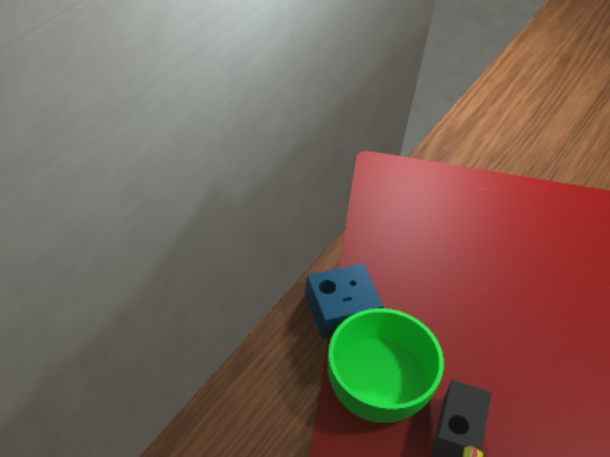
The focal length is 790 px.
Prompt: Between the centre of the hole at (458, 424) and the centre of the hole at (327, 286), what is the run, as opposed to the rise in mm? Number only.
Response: 186

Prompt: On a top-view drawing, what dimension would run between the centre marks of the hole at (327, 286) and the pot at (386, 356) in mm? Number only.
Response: 99

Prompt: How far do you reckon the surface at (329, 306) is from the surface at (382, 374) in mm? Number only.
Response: 82

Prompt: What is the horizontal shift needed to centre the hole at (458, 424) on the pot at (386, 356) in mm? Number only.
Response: 88

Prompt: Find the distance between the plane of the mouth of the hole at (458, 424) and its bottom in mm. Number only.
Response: 23

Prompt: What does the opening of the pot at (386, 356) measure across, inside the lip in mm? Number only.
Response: 98

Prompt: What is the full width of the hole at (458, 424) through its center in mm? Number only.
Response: 19

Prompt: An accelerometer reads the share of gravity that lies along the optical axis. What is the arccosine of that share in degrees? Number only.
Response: 41

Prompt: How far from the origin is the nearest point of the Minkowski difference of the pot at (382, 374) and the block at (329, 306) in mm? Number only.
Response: 7

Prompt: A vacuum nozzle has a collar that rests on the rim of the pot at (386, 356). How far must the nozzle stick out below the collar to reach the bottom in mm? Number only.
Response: 38

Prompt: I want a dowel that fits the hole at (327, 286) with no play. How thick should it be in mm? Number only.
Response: 18

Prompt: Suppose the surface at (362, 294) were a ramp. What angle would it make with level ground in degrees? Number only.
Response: 0

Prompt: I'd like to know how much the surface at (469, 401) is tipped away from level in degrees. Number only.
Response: 0

